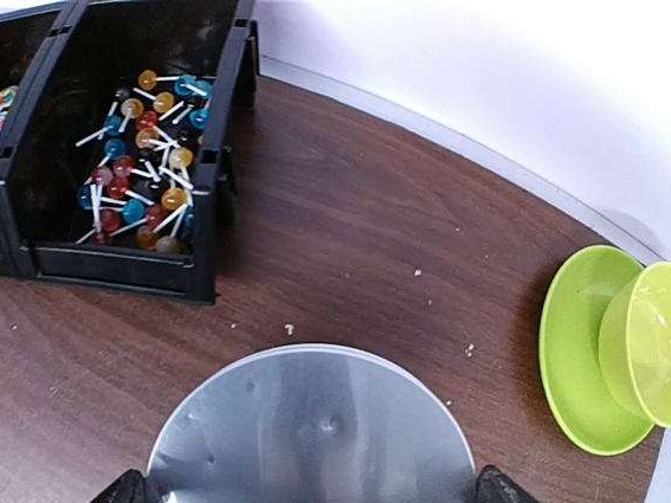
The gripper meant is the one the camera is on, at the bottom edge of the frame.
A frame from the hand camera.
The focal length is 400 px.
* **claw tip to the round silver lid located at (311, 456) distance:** 15 mm
